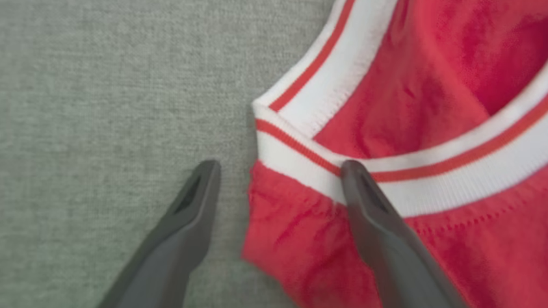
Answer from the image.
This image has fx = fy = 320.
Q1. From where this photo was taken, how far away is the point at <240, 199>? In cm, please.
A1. Approx. 10cm.

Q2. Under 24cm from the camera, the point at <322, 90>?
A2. Yes.

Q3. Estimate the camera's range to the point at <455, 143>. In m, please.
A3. Approx. 0.09m.

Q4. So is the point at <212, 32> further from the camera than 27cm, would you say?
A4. No.

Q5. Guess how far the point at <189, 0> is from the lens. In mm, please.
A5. Approx. 110mm.

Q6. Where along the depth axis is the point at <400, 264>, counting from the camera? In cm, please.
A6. Approx. 7cm.

